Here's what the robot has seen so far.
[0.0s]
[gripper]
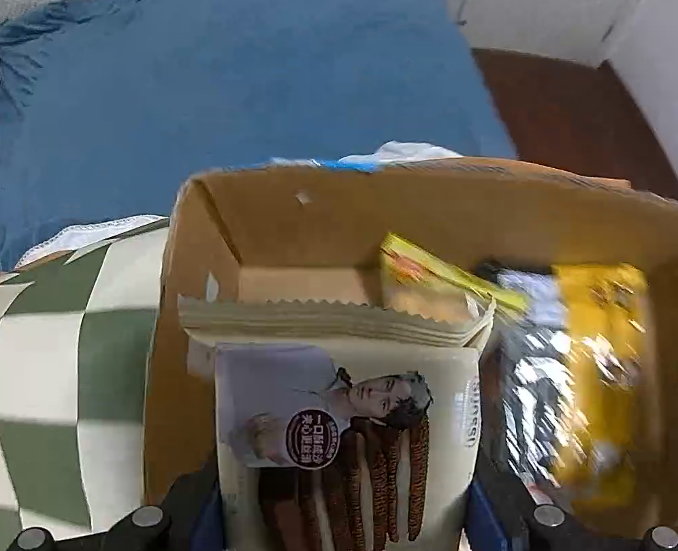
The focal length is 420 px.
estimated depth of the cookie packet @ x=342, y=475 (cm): 8.4
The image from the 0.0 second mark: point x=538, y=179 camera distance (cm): 17.6
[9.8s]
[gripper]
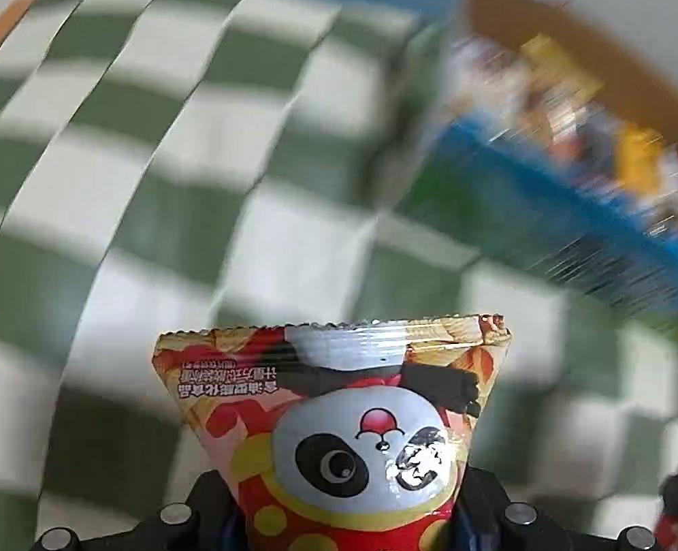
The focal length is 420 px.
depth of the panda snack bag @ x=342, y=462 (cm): 7.5
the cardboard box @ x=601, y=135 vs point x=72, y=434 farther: cardboard box @ x=601, y=135
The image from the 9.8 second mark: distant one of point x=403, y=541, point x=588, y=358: point x=588, y=358
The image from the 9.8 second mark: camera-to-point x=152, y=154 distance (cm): 25.1
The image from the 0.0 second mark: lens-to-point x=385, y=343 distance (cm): 9.0
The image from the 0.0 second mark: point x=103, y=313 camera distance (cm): 24.0
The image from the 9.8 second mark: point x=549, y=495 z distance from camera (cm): 23.3
